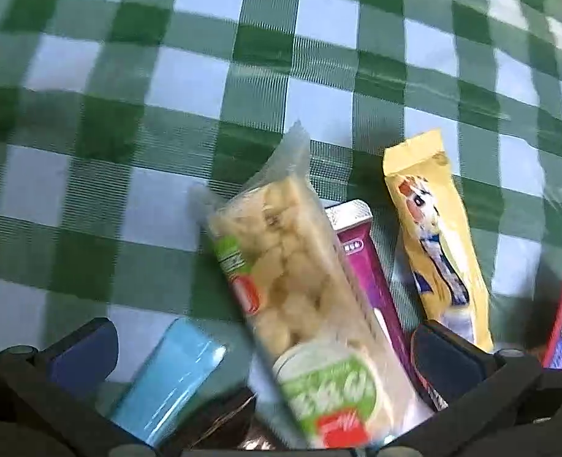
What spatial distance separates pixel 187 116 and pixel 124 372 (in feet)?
0.364

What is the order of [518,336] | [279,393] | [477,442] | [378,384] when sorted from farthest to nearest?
[518,336] → [279,393] → [378,384] → [477,442]

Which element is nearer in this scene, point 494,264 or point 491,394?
point 491,394

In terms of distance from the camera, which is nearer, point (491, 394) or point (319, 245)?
point (491, 394)

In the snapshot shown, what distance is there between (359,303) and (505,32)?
8.14 inches

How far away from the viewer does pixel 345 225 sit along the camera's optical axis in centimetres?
19.7

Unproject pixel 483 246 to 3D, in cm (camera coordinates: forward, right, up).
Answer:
(21.7, 10.3, -1.0)

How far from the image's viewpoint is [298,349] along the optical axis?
159 millimetres

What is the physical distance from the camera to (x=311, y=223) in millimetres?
160

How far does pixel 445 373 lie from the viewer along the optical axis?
115 millimetres

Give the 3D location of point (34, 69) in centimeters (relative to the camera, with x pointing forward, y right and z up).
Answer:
(17.7, -11.2, 7.2)

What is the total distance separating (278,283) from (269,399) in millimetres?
56

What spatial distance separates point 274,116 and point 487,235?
0.123m

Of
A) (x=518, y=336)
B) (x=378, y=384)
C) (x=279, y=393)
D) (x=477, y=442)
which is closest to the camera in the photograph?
(x=477, y=442)

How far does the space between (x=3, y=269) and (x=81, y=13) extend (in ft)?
0.405

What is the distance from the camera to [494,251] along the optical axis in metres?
0.218

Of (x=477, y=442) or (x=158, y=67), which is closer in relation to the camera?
(x=477, y=442)

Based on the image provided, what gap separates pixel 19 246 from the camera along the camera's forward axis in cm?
16.7

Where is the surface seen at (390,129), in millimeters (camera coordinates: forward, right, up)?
(213, 53, 47)

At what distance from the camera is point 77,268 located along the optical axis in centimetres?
17.2

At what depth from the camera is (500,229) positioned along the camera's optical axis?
0.723ft

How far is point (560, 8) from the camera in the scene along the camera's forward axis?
0.261 m
